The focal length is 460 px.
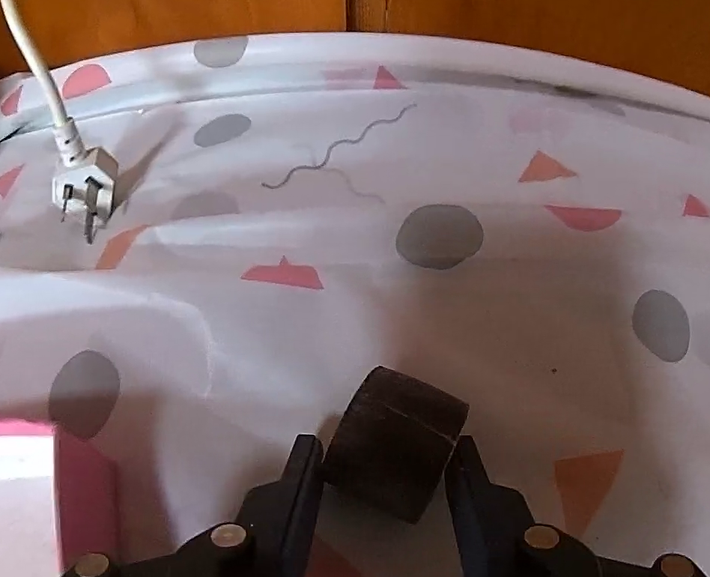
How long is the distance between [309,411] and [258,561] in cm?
6.0

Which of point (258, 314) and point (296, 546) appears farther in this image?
point (258, 314)

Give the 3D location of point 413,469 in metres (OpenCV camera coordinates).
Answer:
(0.013, 0.041, 0.099)

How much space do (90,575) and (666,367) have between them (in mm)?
188

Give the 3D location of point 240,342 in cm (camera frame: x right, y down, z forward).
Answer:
(-3.5, 1.6, 13.8)

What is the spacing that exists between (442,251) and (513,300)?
31 millimetres

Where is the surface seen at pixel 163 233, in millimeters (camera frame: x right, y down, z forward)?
(-72, -21, 161)

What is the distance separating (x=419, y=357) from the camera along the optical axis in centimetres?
14.1

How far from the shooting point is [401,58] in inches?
9.35

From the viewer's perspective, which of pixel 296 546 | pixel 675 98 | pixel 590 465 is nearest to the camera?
pixel 296 546

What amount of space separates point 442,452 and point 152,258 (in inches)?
4.62

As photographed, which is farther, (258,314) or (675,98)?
(675,98)

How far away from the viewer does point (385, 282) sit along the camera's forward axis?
15.6 cm

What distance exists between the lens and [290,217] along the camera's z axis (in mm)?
164

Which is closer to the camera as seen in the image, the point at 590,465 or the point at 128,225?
the point at 590,465

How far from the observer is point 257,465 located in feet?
0.39

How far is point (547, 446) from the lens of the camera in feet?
0.41

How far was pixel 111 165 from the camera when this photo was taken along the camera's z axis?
0.607 feet

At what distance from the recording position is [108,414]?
12.5cm

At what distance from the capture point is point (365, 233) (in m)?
0.16

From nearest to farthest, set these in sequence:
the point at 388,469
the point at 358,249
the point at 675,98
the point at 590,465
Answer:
1. the point at 388,469
2. the point at 590,465
3. the point at 358,249
4. the point at 675,98

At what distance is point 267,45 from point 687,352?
9.83 inches

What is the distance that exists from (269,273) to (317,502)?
7.8 cm
